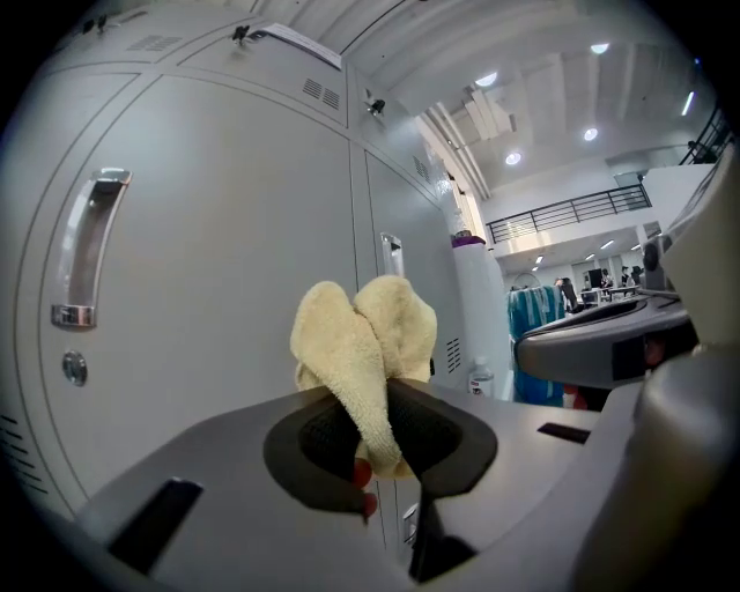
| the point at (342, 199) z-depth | 0.179 m |
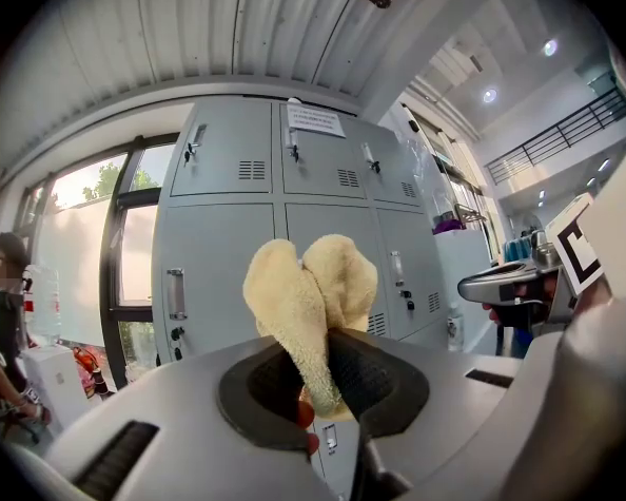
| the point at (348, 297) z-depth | 0.115 m |
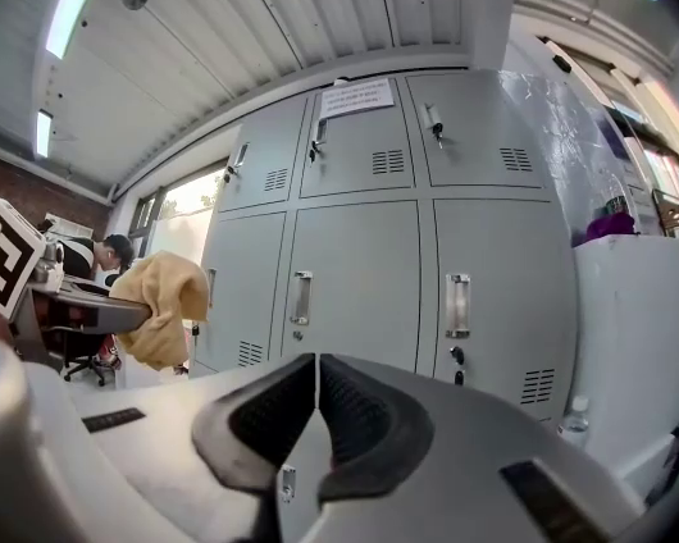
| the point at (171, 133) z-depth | 1.457 m |
